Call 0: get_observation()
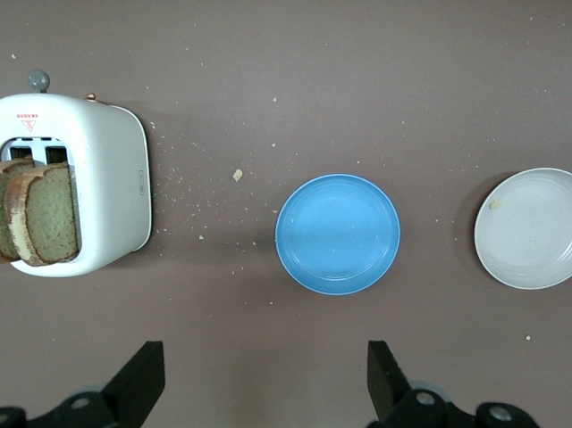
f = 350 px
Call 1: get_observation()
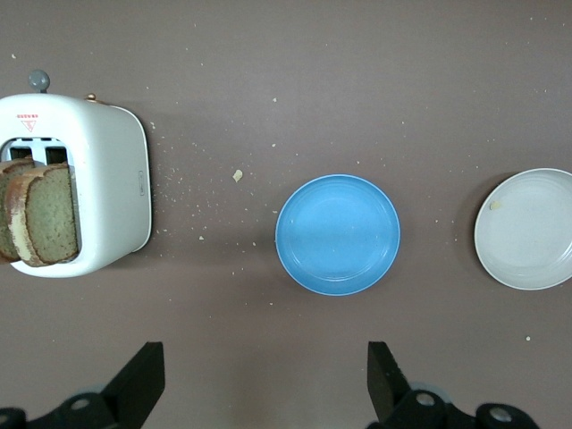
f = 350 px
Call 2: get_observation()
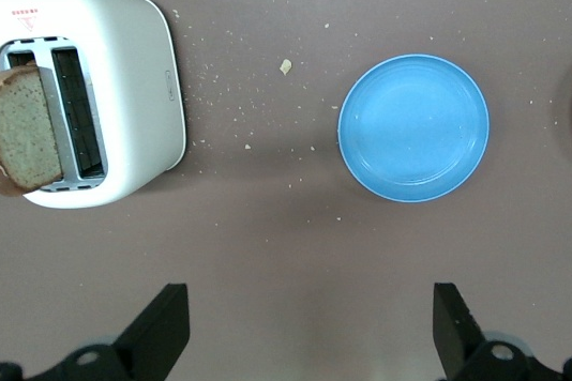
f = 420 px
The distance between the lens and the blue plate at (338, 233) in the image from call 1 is 57.1 cm.
